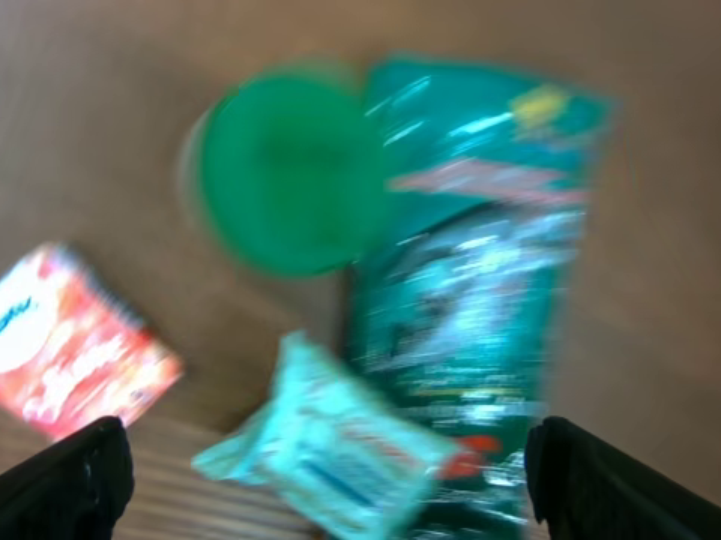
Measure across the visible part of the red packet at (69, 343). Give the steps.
Actual span ≈ 5.6 cm
Edges: (6, 407), (114, 299)
Span in pixels = sqrt((114 - 6)^2 + (407 - 299)^2) = 153 px
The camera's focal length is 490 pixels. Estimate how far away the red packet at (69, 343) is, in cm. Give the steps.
Distance from the camera = focal length * actual span / span in pixels = 490 * 5.6 / 153 = 17.9 cm
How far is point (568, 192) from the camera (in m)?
0.276
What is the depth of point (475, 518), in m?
0.298
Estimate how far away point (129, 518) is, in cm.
23.3
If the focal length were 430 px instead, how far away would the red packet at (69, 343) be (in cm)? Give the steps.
Distance from the camera = focal length * actual span / span in pixels = 430 * 5.6 / 153 = 15.7 cm
